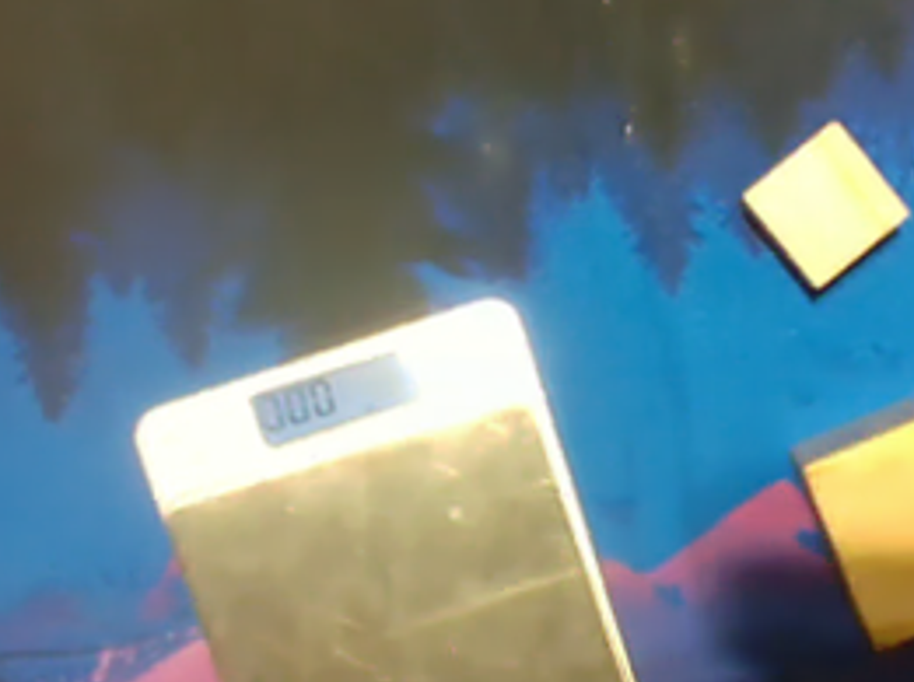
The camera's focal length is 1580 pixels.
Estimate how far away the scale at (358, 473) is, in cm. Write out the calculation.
Physical span ≈ 10.3 cm
Edge pixels: (210, 643), (582, 519)
Span in the image = √((582 − 210)² + (643 − 519)²) = 392 px
Distance = focal length × physical span ÷ span in the image = 1580 × 10.3 ÷ 392 = 41.5 cm
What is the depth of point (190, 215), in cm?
42.3
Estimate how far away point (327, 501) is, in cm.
41.4
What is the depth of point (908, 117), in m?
0.419
